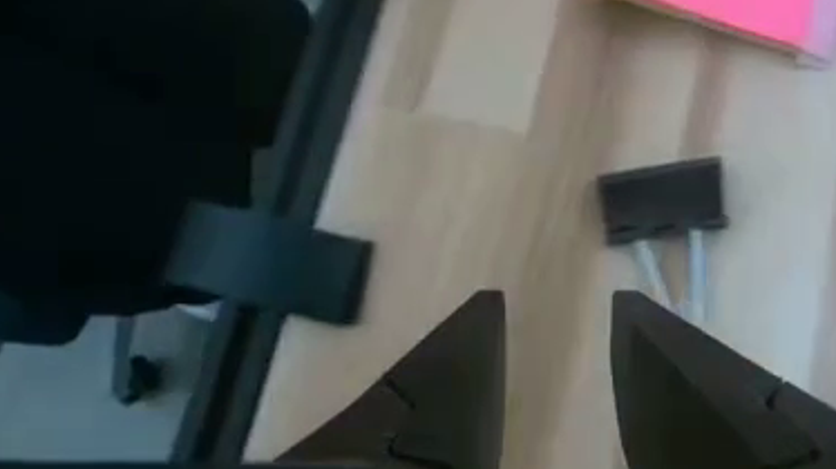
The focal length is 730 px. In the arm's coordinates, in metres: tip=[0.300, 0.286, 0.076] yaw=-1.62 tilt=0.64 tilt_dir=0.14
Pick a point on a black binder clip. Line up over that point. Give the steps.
Black binder clip: pixel (662, 204)
Where the gripper would land: (576, 349)
Offset right in the image ≈ 0.024 m
Offset up in the image ≈ 0.037 m
Image right, in the arm's axes = (cos(yaw), sin(yaw)) = (cos(-1.62), sin(-1.62)) = (-0.049, -0.999)
Image up, in the arm's axes = (-sin(yaw), cos(yaw)) = (0.999, -0.049)
Move = offset right × image right + offset up × image up = 0.024 × (-0.049, -0.999) + 0.037 × (0.999, -0.049) = (0.036, -0.026) m
New position = tip + move = (0.300, 0.286) + (0.036, -0.026) = (0.336, 0.260) m
Distance to move = √(0.036² + (-0.026)²) = 0.044 m
Already lined up (within 0.02 m)? 0.044 ≥ 0.02, so no
